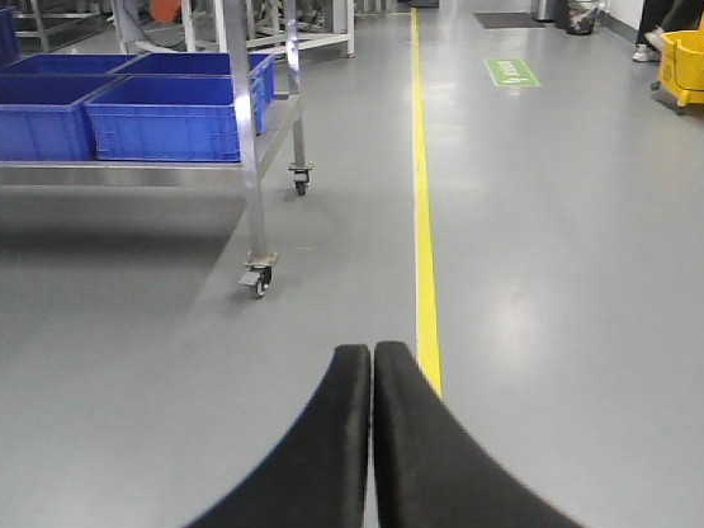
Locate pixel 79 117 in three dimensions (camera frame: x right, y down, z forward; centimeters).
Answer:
(-74.6, -40.3, 173.5)

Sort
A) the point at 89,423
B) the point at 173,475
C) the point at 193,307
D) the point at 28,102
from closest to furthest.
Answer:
1. the point at 173,475
2. the point at 89,423
3. the point at 193,307
4. the point at 28,102

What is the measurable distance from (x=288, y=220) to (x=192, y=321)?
0.651 m

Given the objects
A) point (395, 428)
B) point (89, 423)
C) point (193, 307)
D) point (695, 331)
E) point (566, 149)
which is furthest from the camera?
point (566, 149)

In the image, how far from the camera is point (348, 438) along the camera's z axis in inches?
3.32

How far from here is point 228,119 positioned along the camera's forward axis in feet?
5.593

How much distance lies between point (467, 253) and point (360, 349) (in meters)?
1.959

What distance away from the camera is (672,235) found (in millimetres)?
2090

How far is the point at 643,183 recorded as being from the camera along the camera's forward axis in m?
2.468

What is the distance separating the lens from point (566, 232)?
6.990 feet

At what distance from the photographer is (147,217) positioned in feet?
7.686

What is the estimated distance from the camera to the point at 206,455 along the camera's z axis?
4.421ft

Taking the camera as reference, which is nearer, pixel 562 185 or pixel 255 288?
pixel 255 288

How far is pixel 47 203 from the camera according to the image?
2483mm

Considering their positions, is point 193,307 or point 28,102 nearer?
point 193,307

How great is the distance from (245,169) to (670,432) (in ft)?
3.906

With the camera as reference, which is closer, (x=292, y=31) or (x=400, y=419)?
(x=400, y=419)

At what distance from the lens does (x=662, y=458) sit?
4.213 feet

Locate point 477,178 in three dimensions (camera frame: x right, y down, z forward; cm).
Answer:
(51.7, -35.4, 256.9)

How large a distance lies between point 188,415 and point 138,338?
1.165ft

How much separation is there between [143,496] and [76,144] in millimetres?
999

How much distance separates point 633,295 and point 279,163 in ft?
5.150

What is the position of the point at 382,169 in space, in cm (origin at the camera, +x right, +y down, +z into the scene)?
(13.0, -40.7, 268.0)
